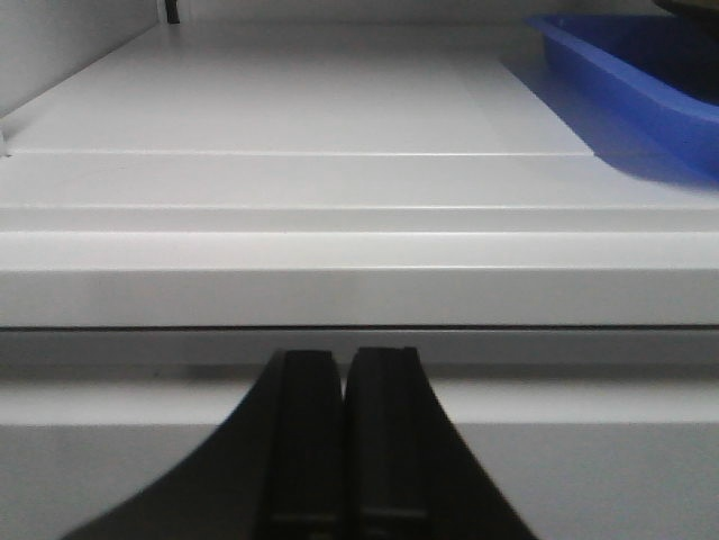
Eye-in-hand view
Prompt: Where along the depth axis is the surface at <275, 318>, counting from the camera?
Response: around 19.3 centimeters

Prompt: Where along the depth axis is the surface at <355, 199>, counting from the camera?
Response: around 20.5 centimeters

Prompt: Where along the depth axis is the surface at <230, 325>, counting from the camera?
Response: around 19.6 centimeters

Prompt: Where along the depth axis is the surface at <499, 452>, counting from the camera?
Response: around 22.4 centimeters

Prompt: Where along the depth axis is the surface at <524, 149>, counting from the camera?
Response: around 25.4 centimeters

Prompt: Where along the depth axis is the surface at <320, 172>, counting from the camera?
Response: around 22.6 centimeters

